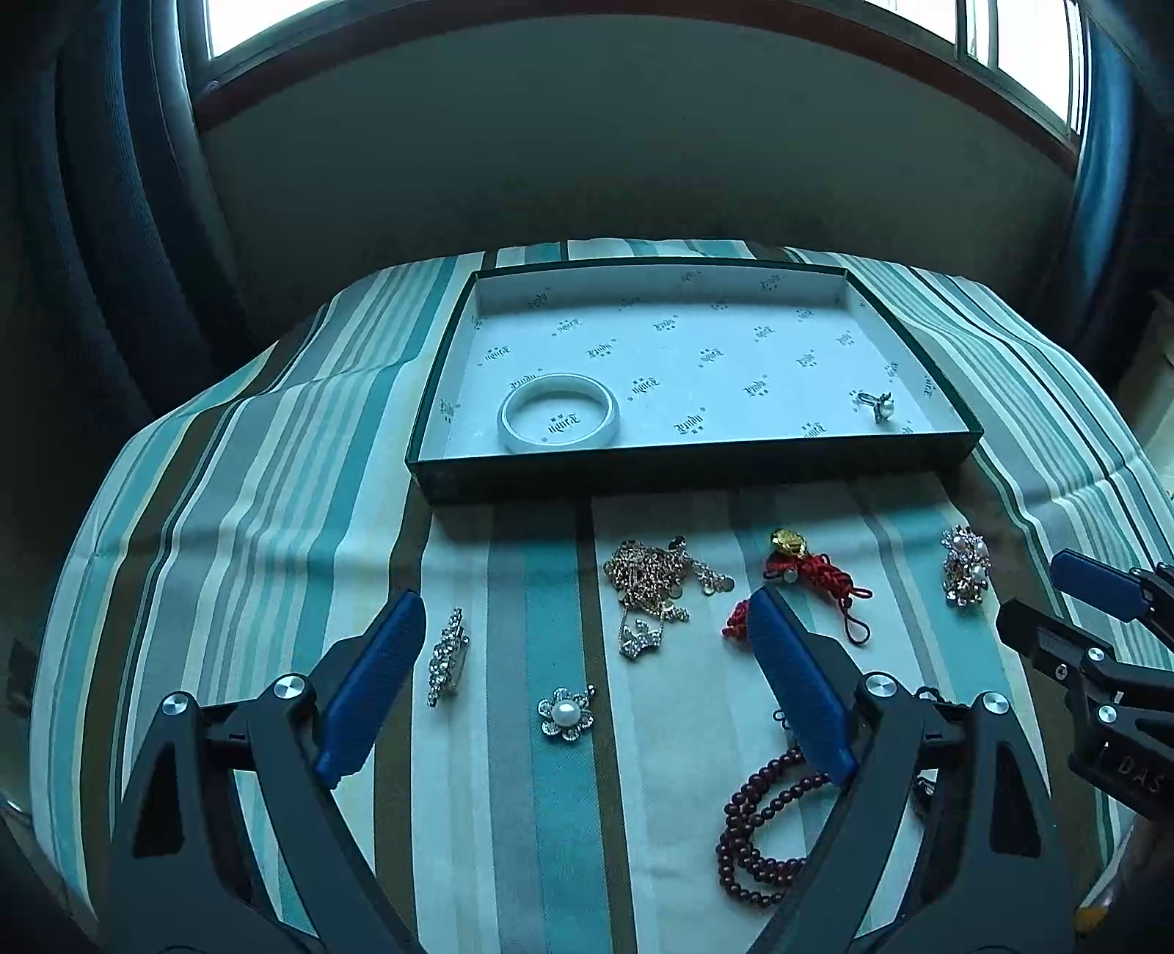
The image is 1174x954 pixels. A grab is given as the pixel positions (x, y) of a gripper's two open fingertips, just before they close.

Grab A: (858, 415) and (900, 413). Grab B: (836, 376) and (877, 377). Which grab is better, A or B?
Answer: A

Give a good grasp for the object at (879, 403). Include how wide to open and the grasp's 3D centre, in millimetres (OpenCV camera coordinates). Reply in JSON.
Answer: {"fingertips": [[835, 398], [916, 427]], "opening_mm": 63, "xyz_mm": [191, -41, 251]}

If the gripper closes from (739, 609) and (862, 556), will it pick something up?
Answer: No

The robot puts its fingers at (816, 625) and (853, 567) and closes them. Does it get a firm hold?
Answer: Yes

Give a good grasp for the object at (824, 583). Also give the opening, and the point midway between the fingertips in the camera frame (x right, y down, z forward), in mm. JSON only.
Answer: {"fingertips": [[774, 625], [834, 528]], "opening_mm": 64, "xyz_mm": [101, 45, 187]}

